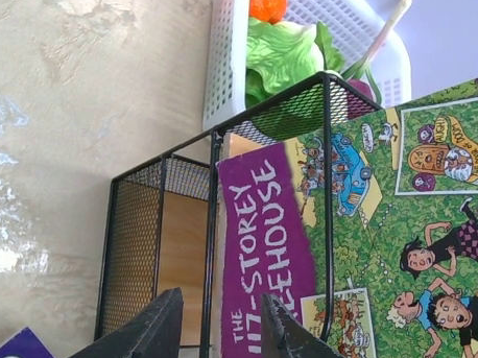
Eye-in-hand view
does the gripper need to shift right to line up with the purple book @ (21, 356) No.
how far till the fingertips are even with the purple book @ (21, 356)
Answer in cm. ~4.5 cm.
